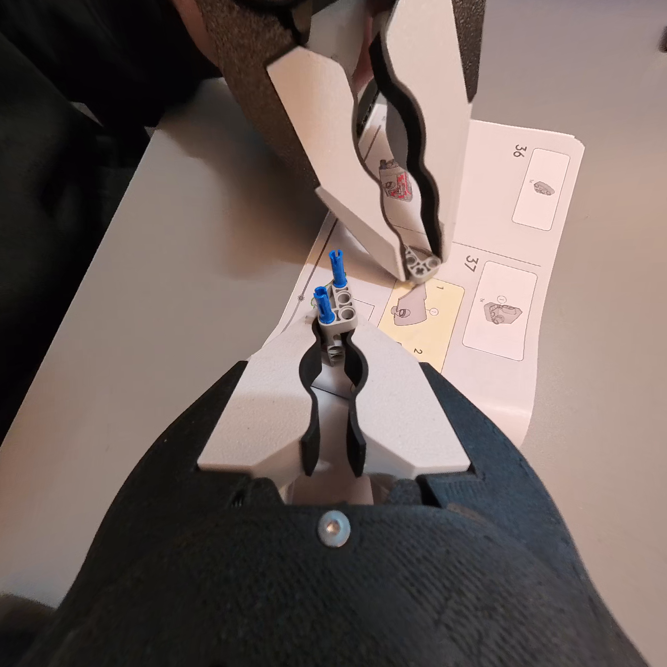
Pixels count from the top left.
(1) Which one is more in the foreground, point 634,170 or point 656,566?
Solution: point 656,566
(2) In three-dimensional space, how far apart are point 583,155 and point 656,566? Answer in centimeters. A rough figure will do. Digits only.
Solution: 21
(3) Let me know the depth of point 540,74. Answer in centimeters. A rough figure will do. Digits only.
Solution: 19
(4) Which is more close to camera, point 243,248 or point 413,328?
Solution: point 413,328
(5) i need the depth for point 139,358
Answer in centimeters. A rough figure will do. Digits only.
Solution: 16
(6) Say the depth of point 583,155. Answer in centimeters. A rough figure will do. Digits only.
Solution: 17
